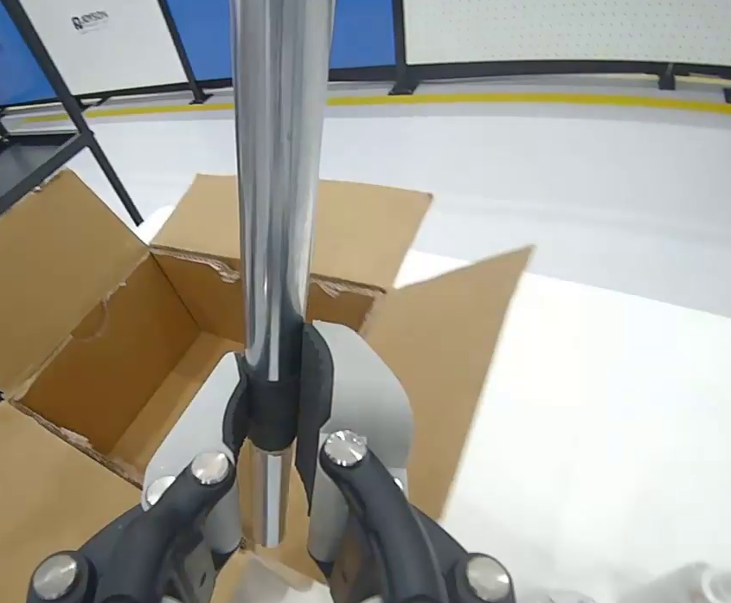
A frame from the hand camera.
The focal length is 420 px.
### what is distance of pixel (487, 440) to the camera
about 0.429 metres

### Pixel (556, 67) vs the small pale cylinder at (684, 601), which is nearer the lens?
the small pale cylinder at (684, 601)

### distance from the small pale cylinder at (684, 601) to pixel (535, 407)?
about 0.202 metres

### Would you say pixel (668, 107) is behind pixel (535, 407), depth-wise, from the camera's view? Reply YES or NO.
YES

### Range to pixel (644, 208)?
about 1.576 metres

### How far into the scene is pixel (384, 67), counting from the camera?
about 2.453 metres

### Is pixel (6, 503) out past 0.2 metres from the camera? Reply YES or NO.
YES

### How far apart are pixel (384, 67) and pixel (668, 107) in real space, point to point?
about 1.347 metres

